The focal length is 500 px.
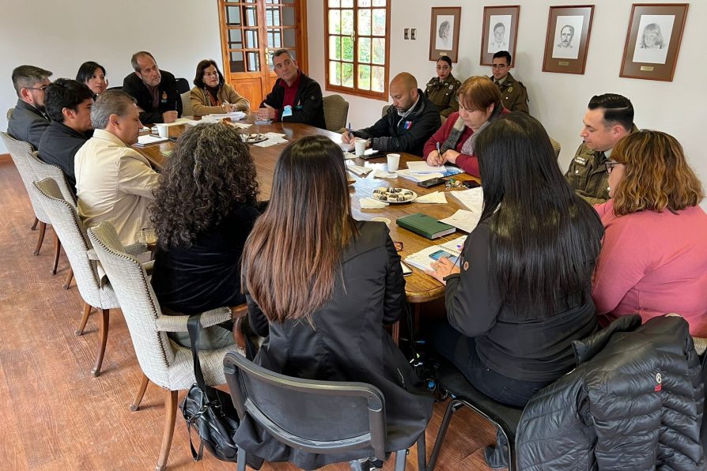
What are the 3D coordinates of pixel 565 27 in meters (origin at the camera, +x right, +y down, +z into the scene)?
(1.86, -1.83, 4.36)

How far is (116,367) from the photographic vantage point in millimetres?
2354

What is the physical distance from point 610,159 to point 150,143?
2853mm

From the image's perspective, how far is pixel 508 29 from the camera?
190 inches

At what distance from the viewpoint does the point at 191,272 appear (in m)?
1.70

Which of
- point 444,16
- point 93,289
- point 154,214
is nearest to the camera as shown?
point 154,214

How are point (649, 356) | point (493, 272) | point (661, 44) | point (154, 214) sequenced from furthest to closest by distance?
point (661, 44) → point (154, 214) → point (493, 272) → point (649, 356)

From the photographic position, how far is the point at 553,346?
1.37 meters

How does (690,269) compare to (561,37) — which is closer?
(690,269)

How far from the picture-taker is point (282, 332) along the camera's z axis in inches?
50.7

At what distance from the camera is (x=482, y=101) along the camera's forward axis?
8.76 feet

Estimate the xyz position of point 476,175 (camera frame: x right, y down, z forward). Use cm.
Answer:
(66, -32, 266)

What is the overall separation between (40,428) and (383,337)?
1.54m

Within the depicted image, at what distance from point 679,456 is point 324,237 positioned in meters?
1.01

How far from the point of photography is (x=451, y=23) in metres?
5.39

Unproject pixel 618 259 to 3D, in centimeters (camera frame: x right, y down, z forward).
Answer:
(79, 7, 148)

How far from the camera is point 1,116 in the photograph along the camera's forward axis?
5.84m

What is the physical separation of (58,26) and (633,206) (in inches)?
257

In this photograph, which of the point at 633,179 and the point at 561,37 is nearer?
the point at 633,179

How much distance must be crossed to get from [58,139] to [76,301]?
0.94 meters

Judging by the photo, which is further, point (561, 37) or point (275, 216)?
point (561, 37)

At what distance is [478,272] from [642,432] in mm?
508

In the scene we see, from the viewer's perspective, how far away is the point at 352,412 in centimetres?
115
